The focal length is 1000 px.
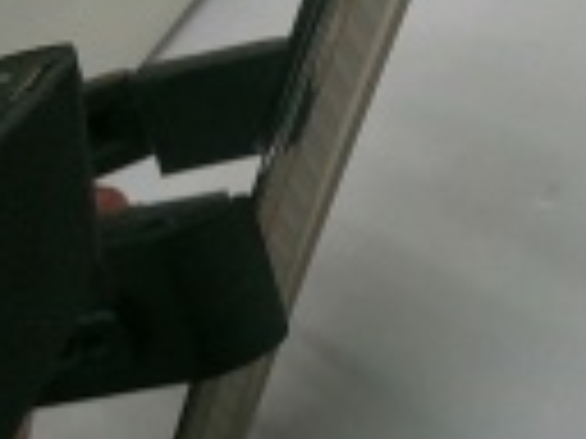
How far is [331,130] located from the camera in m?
0.157

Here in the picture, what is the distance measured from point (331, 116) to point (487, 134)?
121 millimetres

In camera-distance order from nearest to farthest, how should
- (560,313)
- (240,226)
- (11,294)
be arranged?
(11,294), (240,226), (560,313)

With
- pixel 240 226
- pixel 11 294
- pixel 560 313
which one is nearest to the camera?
pixel 11 294

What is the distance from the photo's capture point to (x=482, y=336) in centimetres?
23.8

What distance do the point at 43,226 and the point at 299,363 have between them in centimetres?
18.8

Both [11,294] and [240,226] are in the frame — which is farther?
[240,226]

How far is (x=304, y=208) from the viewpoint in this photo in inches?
6.43

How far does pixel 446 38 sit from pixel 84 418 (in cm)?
15.7

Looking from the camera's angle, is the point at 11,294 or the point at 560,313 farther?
the point at 560,313

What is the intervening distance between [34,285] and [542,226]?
6.92 inches

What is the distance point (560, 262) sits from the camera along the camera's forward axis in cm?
23.3

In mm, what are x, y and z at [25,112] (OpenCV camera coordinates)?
(-22, -9, 86)

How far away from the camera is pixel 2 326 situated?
0.082 meters

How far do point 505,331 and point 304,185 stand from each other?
0.306ft

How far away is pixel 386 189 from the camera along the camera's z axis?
0.921ft

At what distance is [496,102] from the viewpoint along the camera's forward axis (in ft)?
0.888

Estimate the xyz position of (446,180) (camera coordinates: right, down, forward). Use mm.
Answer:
(42, -11, 269)

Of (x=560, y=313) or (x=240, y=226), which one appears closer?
(x=240, y=226)

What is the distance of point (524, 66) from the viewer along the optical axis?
0.270m

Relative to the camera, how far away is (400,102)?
295mm

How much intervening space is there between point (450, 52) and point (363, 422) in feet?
0.367

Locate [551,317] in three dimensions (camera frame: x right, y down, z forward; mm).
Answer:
(60, 23, 228)
